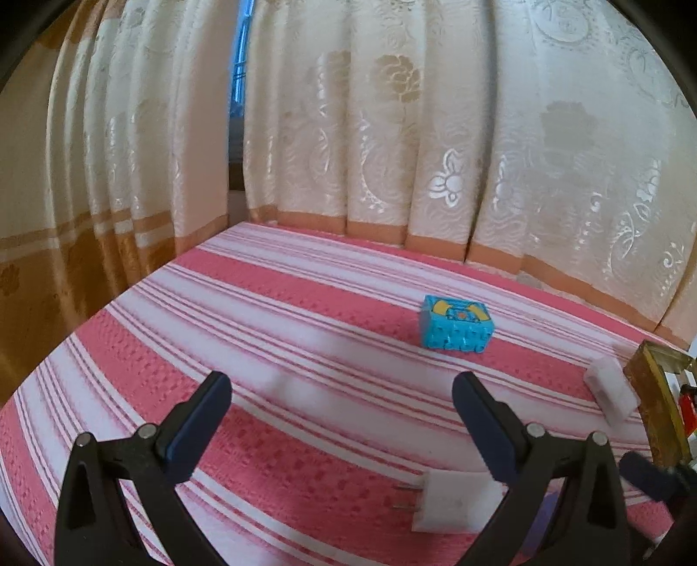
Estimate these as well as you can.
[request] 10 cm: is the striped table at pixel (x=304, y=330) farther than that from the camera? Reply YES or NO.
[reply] YES
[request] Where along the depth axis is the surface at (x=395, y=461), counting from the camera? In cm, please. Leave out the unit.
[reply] 14.0
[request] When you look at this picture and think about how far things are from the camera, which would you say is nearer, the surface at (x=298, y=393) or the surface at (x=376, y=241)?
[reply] surface at (x=298, y=393)
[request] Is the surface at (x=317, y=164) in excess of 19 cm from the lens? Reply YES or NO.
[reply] YES
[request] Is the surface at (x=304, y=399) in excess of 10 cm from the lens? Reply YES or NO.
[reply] YES
